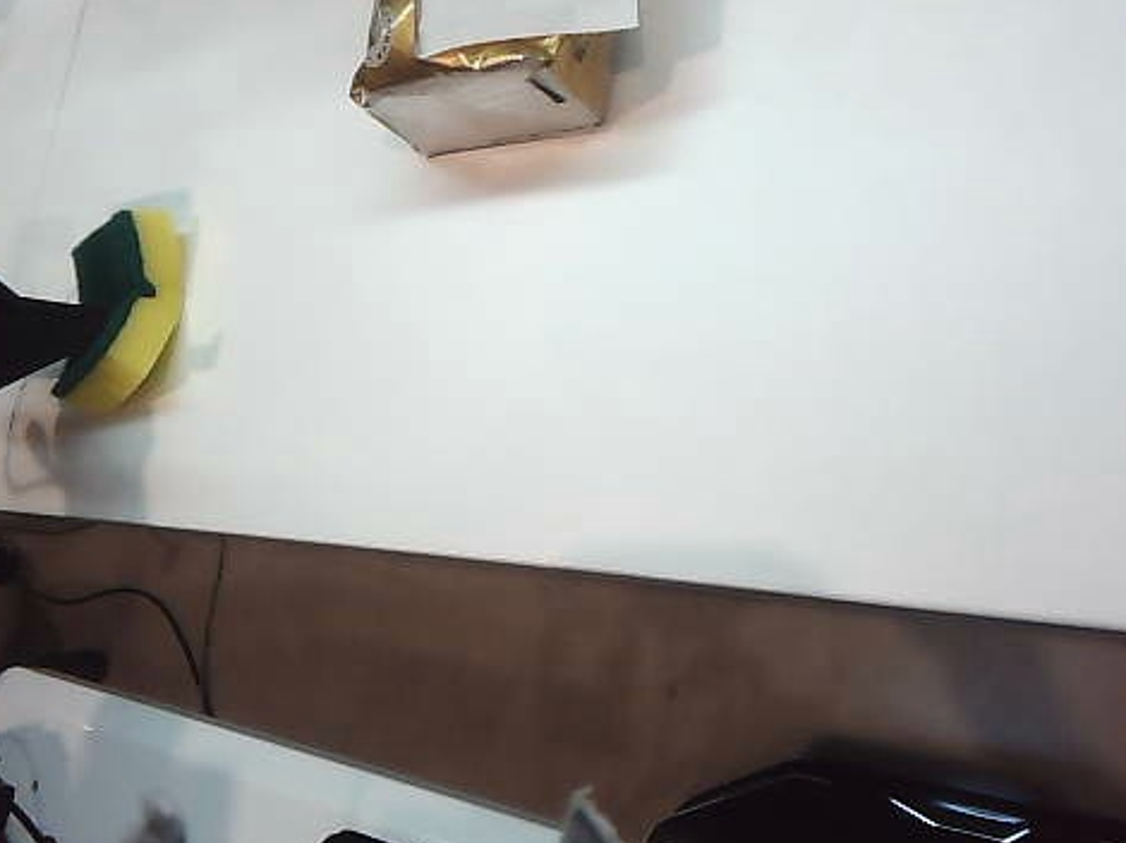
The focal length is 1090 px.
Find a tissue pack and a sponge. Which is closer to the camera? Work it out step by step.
Tissue pack: pixel (501, 92), depth ≈ 42.5 cm
Sponge: pixel (128, 264), depth ≈ 59.9 cm
Comparison: 42.5 < 59.9
Answer: tissue pack
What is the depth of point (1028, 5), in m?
0.341
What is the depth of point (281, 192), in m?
0.561
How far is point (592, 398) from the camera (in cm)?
40.6
